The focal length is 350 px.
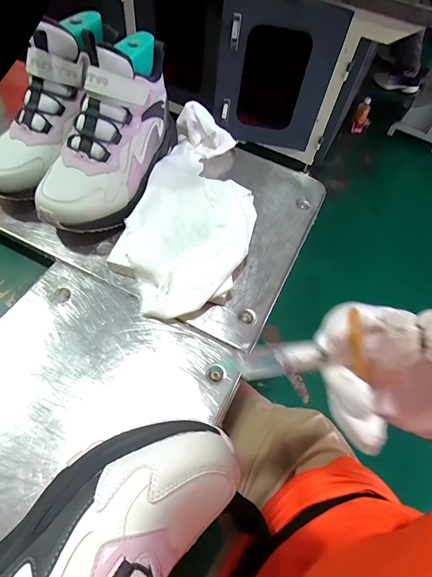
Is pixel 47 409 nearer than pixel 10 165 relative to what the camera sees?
Yes

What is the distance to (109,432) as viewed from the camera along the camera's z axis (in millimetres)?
306

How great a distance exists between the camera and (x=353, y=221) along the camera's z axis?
5.402 ft

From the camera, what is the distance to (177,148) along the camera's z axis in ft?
1.584

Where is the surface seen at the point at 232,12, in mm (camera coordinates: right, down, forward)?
(54, -910, 1153)

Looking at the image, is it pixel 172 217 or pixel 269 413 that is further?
pixel 269 413

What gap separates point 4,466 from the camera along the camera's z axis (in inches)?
11.05

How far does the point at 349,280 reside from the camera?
1.847 meters

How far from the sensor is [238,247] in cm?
38.9

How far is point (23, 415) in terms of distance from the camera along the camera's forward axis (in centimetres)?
30.1

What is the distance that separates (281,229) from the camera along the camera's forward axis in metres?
0.447

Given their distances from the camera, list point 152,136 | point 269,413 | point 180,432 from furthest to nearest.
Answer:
1. point 269,413
2. point 152,136
3. point 180,432

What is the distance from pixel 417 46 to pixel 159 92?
6.990ft

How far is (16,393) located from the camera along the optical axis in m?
0.311

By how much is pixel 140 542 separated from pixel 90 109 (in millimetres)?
385

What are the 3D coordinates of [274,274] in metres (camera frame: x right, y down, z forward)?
(0.068, -0.016, 0.408)

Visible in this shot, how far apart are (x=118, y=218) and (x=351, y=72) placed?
1.321 metres

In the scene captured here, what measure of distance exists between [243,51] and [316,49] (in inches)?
10.12

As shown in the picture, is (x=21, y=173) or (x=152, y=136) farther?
(x=152, y=136)

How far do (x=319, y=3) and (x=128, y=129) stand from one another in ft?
3.690

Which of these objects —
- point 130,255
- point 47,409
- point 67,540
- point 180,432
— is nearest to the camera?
point 67,540

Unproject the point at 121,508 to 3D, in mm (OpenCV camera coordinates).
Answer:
(-50, 117, 186)

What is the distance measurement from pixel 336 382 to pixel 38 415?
0.821 feet
